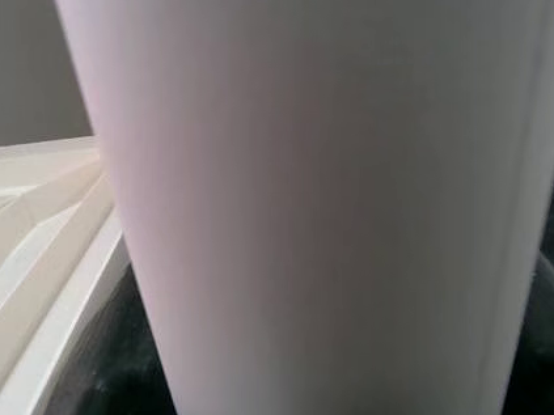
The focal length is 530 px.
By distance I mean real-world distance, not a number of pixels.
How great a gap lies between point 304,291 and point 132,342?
0.075 ft

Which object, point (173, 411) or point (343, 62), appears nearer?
point (343, 62)

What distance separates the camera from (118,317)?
6.6 cm

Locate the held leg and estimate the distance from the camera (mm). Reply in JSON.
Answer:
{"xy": [333, 173], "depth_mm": 46}

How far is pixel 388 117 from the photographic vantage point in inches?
1.75

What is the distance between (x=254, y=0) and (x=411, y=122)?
0.017m

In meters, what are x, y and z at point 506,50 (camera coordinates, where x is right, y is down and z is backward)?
(0.019, -0.013, -0.045)

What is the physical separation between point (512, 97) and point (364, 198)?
16mm

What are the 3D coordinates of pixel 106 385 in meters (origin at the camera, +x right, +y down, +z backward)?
(-0.019, 0.020, -0.059)

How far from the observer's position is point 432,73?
4.4 centimetres

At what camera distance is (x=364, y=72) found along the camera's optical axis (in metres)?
0.043

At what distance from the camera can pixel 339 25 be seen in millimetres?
41

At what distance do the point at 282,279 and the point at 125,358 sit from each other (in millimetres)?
22

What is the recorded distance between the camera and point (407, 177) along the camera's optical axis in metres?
0.048

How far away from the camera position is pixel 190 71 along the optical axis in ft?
0.144

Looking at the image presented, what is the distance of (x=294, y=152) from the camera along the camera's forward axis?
0.046m
